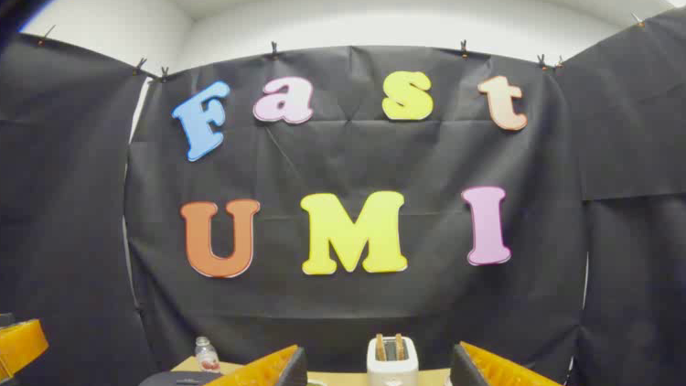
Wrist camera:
What distance separates the white toaster from the camera? I need it in mm. Reply in plain English.

It's roughly 549 millimetres from the lens.

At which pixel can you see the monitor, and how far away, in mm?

This photo doesn't show any monitor.

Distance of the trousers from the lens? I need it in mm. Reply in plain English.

I can't tell, because I don't see any trousers.

